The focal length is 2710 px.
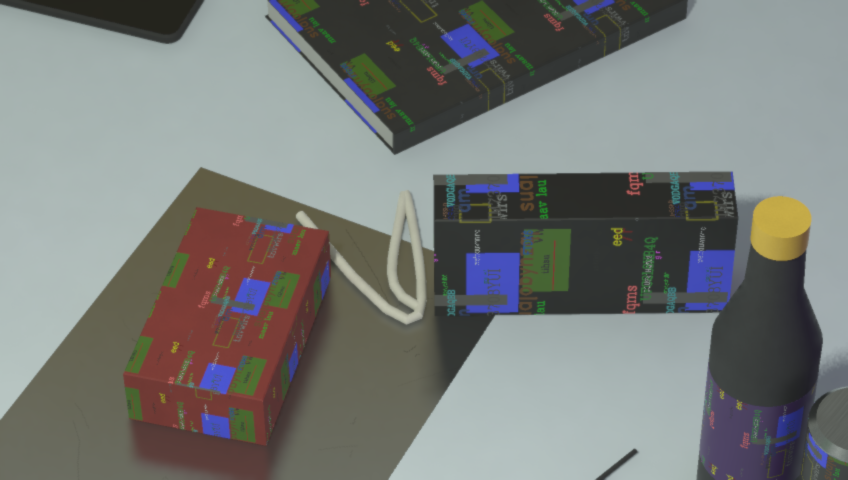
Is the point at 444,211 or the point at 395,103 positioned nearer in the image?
the point at 444,211

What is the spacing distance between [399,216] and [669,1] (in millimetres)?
262

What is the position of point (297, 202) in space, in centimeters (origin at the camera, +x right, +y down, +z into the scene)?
(-8.1, -2.4, 173.0)

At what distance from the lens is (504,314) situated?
1.660m

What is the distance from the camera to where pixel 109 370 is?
64.30 inches

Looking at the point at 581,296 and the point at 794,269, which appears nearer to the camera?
the point at 794,269

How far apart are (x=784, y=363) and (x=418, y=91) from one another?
418 mm

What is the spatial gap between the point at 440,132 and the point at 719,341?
0.371 meters

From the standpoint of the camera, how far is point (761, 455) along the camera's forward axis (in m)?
1.490

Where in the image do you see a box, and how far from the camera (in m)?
(583, 243), 1.615 m

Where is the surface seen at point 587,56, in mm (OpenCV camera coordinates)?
(109, -123, 1811)

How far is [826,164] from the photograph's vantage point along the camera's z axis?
1.750 metres

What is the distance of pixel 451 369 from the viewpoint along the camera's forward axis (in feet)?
5.353

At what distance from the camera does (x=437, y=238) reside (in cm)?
161.1

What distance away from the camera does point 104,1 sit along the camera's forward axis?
1.853 metres

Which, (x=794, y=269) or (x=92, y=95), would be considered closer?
(x=794, y=269)

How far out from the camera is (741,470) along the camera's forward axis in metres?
1.502

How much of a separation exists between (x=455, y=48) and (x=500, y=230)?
230mm
